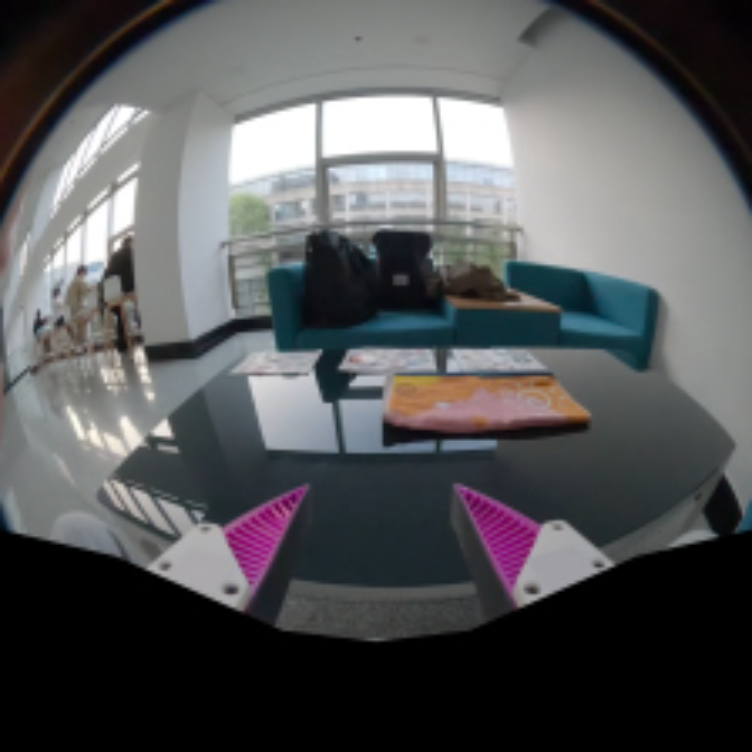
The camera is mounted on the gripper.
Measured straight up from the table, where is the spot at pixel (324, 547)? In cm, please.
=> 0.0 centimetres.
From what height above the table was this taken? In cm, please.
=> 24.3 centimetres.
